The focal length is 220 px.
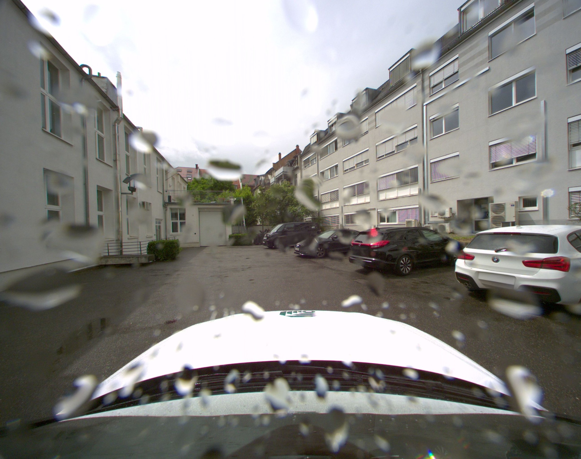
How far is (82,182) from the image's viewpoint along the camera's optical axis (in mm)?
8595

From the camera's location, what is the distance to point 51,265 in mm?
7071

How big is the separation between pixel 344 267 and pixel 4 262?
9601 millimetres

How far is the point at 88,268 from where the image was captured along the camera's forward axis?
336 inches

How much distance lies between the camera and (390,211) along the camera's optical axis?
754 inches

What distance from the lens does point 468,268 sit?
14.1ft

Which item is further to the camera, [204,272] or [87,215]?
[87,215]

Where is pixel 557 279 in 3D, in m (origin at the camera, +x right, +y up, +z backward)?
(4.03, -0.78, -3.33)

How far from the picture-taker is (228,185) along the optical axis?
50.9 metres

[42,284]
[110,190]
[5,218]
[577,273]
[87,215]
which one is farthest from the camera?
[110,190]

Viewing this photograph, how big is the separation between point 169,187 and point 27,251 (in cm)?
1705

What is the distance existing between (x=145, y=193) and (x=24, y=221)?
9760 millimetres

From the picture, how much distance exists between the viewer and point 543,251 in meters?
3.53

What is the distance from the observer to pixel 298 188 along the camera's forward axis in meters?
30.3

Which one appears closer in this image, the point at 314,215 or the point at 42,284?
the point at 42,284

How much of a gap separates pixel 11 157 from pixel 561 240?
40.6 ft

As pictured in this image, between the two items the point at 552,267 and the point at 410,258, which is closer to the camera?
the point at 552,267

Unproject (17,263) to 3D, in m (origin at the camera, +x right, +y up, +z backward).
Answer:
(-7.46, -0.94, -5.85)

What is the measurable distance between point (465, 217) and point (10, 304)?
781 inches

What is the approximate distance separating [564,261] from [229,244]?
20334mm

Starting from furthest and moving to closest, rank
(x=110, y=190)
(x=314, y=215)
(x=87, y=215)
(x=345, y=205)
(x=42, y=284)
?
(x=314, y=215) → (x=345, y=205) → (x=110, y=190) → (x=87, y=215) → (x=42, y=284)

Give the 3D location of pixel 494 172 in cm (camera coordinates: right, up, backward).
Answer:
(1125, 312, -1223)

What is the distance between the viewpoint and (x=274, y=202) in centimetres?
2951
